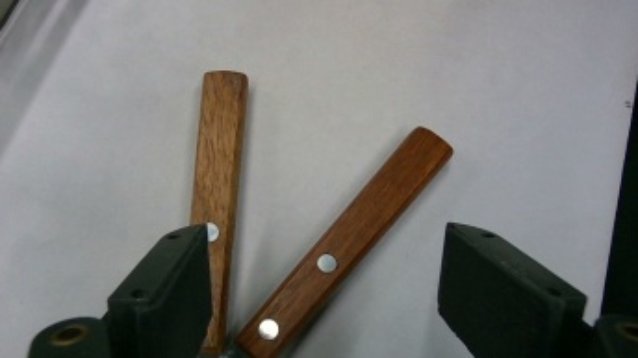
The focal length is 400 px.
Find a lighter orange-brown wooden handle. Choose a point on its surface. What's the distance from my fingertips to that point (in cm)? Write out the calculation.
Where the fingertips would meet: at (329, 250), depth ≈ 11.4 cm
Lighter orange-brown wooden handle: at (418, 158), depth ≈ 13.7 cm
Ahead = object depth - fingertip depth = 13.7 - 11.4 = 2.3 cm
Right of the fingertips ≈ 3.3 cm
Down from the fingertips ≈ -3.0 cm
Straight-line distance = √(ahead² + right² + down²) = √(2.3² + 3.3² + (-3.0)²) = 5.0 cm
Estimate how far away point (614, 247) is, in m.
0.162
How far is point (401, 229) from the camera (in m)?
0.142
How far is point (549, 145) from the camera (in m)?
0.151
